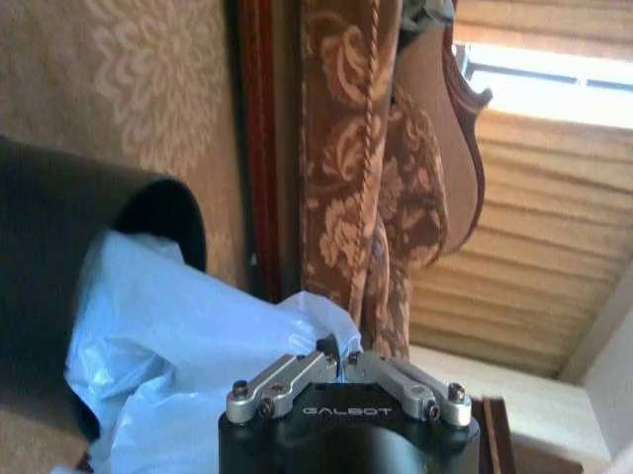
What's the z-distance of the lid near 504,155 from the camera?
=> I don't see the lid anywhere in the frame.
